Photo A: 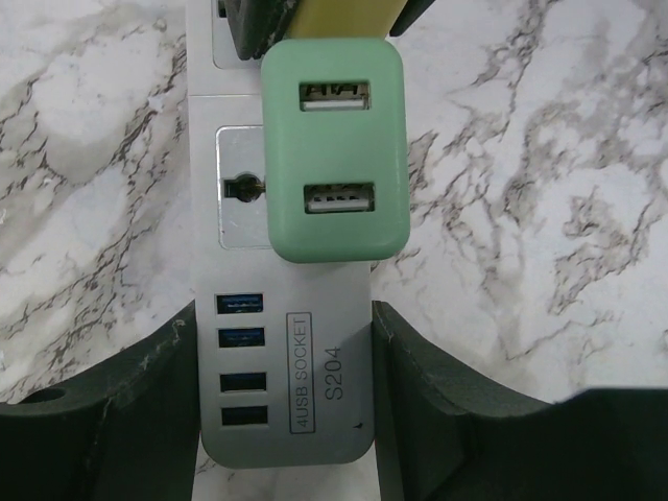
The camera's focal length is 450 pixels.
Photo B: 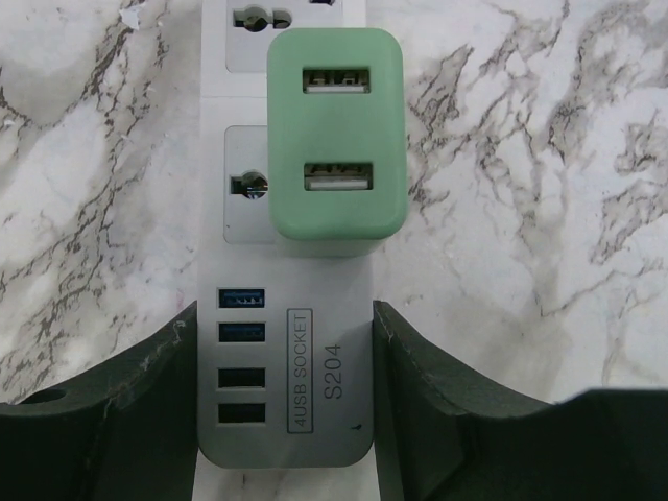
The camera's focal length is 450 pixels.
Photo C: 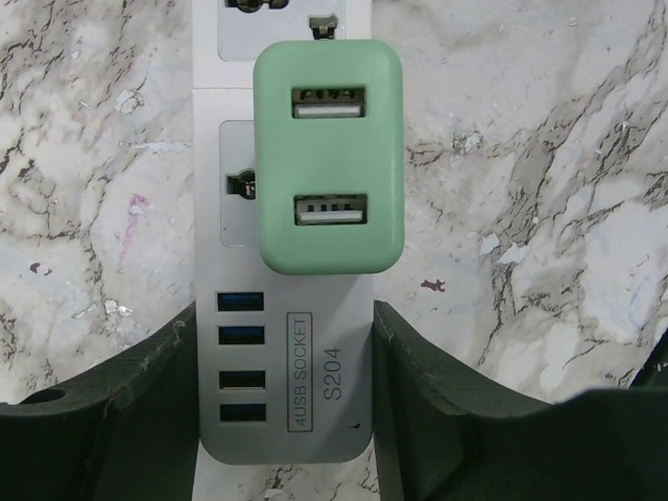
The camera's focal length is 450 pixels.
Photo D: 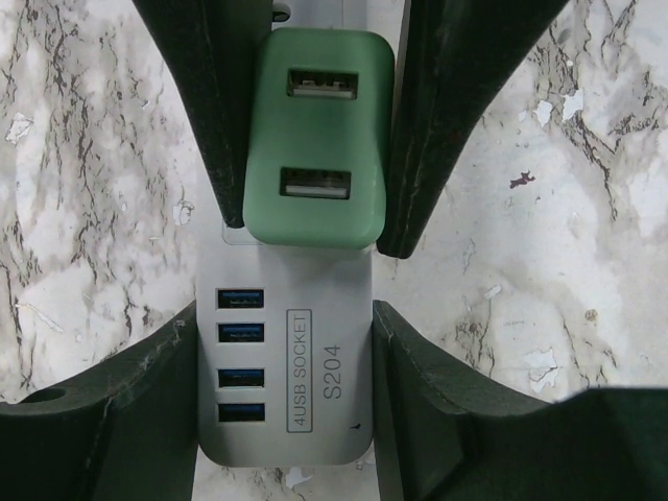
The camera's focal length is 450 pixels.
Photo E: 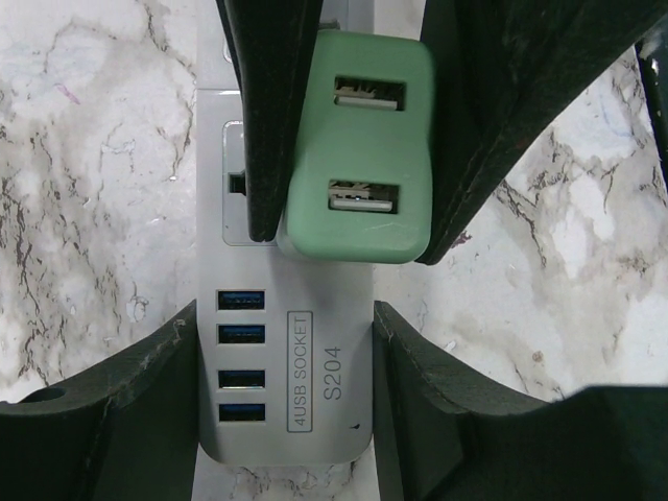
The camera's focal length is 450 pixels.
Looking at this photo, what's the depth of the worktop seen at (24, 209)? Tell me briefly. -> About 15.3 centimeters from the camera.
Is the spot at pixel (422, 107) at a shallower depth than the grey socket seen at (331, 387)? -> yes
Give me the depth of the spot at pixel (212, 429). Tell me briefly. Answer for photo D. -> I'd say 12.1 centimeters.
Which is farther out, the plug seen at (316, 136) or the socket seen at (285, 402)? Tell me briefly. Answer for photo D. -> The socket is further away.
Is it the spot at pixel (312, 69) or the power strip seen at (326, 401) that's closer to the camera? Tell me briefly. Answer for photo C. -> The nearer one is the spot at pixel (312, 69).
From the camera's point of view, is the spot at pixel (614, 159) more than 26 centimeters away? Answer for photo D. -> no
